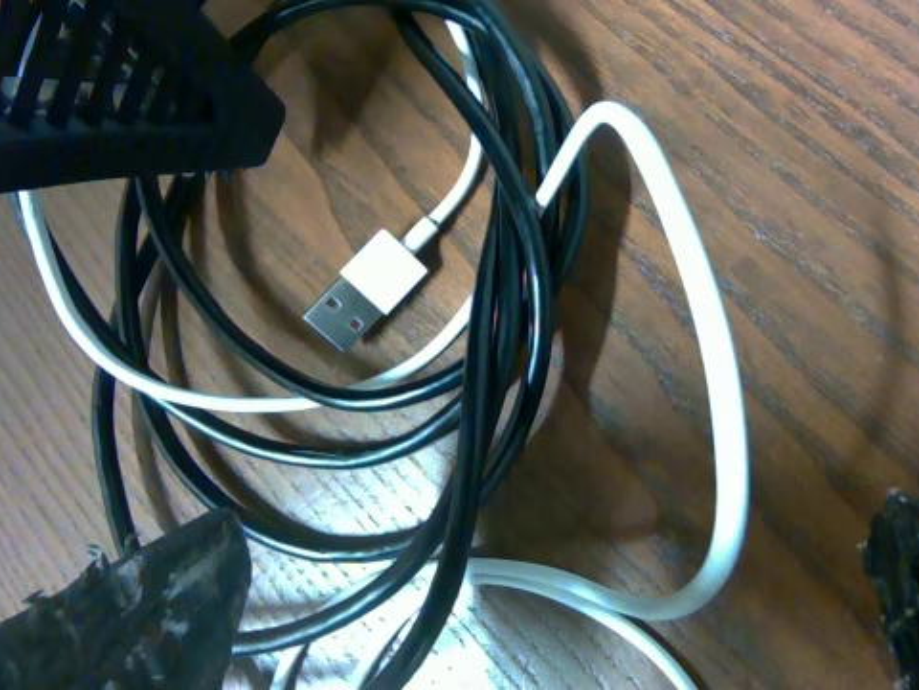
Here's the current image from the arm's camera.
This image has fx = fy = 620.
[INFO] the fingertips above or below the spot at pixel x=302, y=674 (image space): Above.
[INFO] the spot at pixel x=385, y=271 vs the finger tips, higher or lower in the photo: Higher.
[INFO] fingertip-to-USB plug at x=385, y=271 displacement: 3.6 cm to the left, 2.8 cm up and 6.1 cm forward.
